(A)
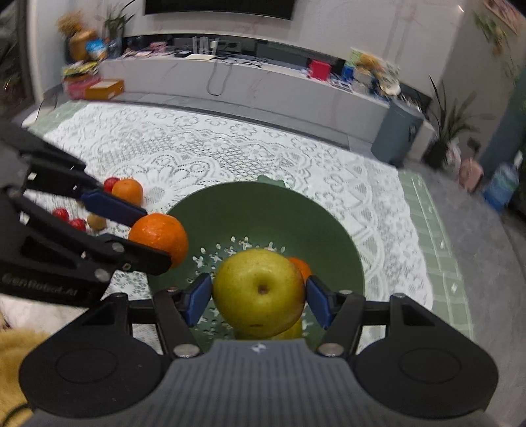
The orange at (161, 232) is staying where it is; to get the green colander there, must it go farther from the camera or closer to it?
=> closer
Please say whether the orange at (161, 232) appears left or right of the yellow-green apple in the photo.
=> left
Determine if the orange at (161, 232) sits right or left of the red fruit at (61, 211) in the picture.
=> right
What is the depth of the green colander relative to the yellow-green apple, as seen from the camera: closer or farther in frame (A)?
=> farther
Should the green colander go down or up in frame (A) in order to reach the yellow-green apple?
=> down
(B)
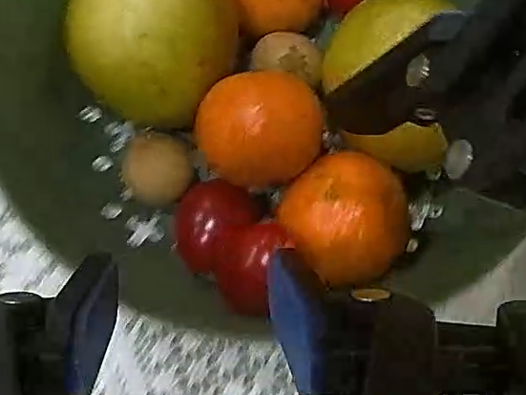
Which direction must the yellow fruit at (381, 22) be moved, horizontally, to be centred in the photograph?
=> left
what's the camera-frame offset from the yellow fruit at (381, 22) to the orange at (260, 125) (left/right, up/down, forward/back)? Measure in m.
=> 0.041 m left / 0.035 m down / 0.001 m forward
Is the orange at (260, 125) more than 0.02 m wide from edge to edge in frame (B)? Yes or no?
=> yes
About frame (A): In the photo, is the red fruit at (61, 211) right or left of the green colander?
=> left
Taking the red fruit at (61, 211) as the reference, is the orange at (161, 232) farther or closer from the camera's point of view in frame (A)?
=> closer
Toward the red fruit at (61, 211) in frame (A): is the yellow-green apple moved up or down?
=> up
